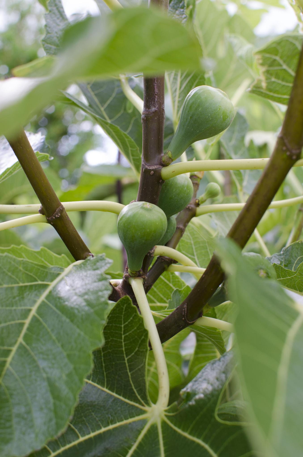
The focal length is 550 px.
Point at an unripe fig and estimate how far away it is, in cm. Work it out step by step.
Pixel: (199, 119)
Endpoints: (163, 163), (223, 92)
Size in pixels = √((223 - 163)² + (163 - 92)²) = 93 px
Real size ≈ 5.2 cm
Depth = focal length · real size / size in pixels = 550 · 5.2 / 93 = 30.8 cm
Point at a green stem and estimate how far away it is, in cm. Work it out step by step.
Pixel: (153, 341)
Endpoints: (137, 278), (166, 406)
Size in pixels = √((166 - 137)² + (406 - 278)²) = 131 px
Real size ≈ 7.1 cm
Depth = focal length · real size / size in pixels = 550 · 7.1 / 131 = 29.8 cm
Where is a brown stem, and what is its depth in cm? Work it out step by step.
Pixel: (48, 197)
Endpoints: (15, 136), (82, 259)
Size in pixels = √((82 - 15)² + (259 - 136)²) = 140 px
Real size ≈ 7.6 cm
Depth = focal length · real size / size in pixels = 550 · 7.6 / 140 = 29.9 cm
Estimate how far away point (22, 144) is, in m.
0.291
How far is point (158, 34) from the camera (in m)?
0.202
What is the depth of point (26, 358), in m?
0.268
